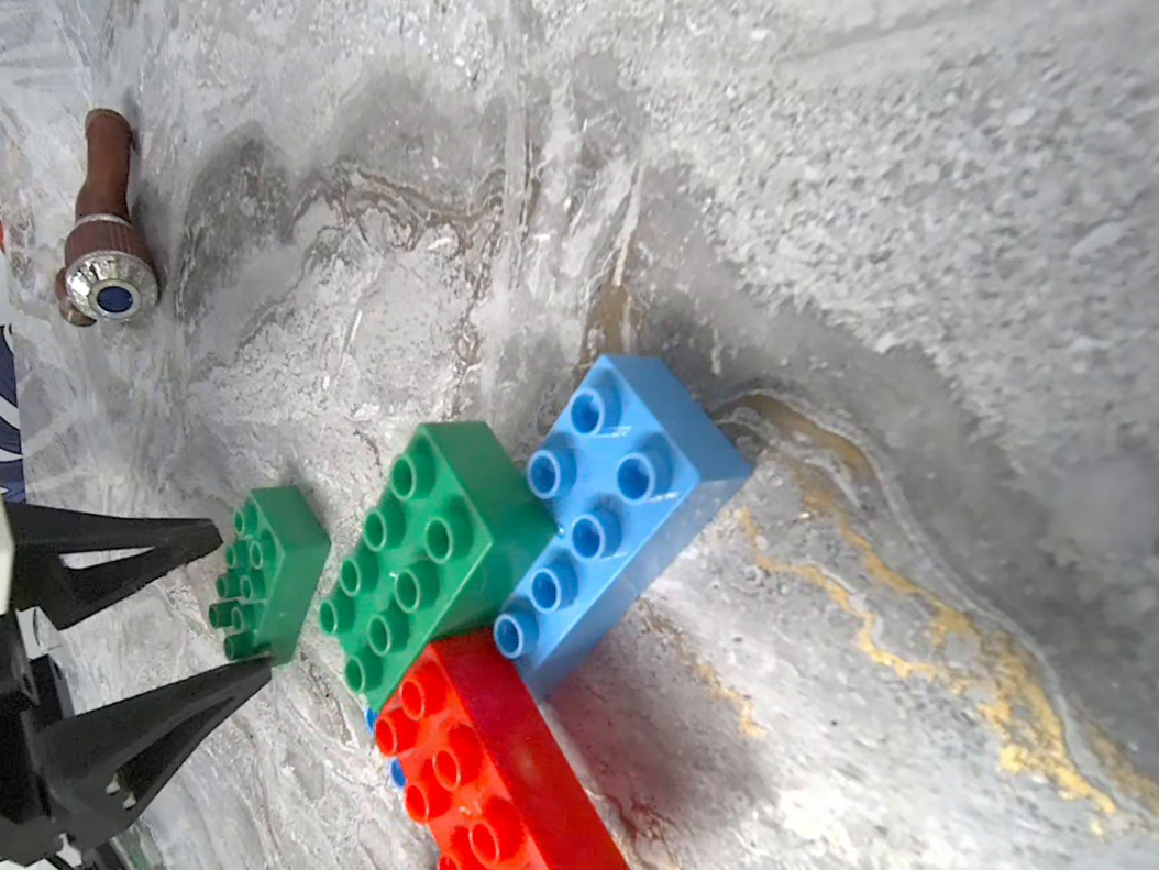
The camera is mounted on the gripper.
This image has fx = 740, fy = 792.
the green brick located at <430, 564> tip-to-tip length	65 mm
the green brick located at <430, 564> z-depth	158 mm
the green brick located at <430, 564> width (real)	36 mm
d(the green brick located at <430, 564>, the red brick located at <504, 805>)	48 mm
